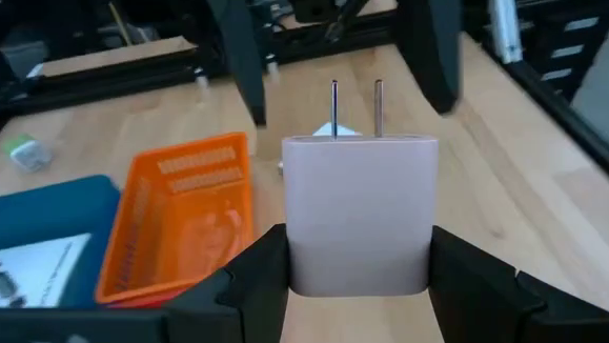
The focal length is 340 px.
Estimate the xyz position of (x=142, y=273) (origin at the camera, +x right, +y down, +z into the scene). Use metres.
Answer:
(-0.134, 0.084, 0.283)

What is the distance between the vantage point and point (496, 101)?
1.298ft

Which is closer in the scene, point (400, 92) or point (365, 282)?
point (365, 282)

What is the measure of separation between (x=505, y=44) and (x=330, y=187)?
1.567ft

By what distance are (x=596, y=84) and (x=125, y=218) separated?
201.1 centimetres

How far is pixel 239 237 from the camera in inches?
12.44

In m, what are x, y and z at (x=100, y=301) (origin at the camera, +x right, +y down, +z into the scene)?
(-0.138, 0.088, 0.230)

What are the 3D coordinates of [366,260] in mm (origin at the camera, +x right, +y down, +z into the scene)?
(17, 24, 90)

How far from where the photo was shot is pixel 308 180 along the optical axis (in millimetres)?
88

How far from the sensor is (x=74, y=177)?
16.27 inches

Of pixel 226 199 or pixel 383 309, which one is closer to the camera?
pixel 383 309

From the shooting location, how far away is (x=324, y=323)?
0.251m

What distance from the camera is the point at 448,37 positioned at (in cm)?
12.7

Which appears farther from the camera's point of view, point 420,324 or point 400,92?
point 400,92

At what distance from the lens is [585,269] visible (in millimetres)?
248

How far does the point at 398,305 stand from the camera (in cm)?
25.2

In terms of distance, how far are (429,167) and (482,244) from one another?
0.754 ft

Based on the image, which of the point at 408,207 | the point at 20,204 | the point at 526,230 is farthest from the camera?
the point at 20,204

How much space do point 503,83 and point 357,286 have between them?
1.395ft

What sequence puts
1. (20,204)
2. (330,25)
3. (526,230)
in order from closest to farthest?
(526,230) < (20,204) < (330,25)

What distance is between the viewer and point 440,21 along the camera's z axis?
0.127 meters

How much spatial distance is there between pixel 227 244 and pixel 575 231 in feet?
0.978

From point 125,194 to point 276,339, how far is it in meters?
0.263
